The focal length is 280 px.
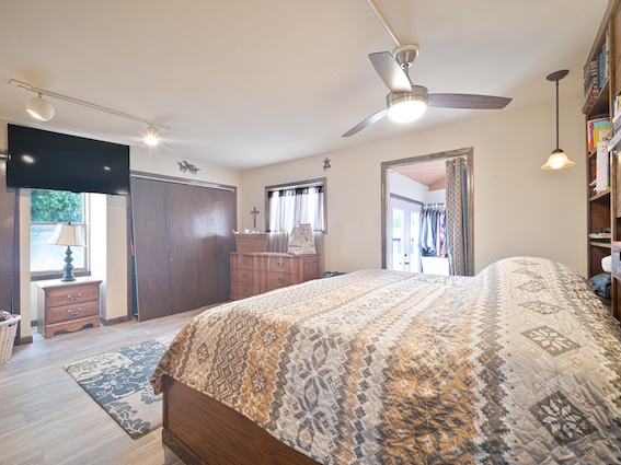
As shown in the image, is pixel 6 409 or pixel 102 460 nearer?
pixel 102 460

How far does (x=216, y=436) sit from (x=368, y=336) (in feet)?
3.03

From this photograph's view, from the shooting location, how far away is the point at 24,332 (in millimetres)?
3027

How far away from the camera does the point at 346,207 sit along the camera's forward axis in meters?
4.06

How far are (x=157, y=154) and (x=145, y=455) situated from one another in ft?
12.5

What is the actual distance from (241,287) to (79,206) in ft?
9.02

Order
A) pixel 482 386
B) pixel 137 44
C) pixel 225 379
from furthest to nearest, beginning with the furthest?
pixel 137 44
pixel 225 379
pixel 482 386

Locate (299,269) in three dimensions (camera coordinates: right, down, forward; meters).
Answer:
(-0.17, 0.53, 3.96)

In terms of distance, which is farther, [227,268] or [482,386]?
[227,268]

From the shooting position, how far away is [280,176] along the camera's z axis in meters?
4.83

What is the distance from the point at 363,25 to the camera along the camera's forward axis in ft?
5.53

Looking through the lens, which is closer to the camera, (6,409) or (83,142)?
(6,409)

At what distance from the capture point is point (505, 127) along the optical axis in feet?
9.77

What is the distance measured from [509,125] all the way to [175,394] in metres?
3.69

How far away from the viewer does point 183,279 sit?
4.40 m

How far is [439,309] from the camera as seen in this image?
1.46 metres

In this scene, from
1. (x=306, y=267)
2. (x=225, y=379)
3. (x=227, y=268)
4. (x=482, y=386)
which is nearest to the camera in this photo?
(x=482, y=386)

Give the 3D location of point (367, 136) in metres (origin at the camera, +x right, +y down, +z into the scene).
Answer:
(0.70, -1.21, 3.58)

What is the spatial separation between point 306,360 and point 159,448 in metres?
1.26

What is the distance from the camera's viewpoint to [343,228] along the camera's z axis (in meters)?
4.10

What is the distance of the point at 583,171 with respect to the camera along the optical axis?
2632mm

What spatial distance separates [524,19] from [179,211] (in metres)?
4.36

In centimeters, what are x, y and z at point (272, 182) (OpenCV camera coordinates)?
(-70, -89, 493)
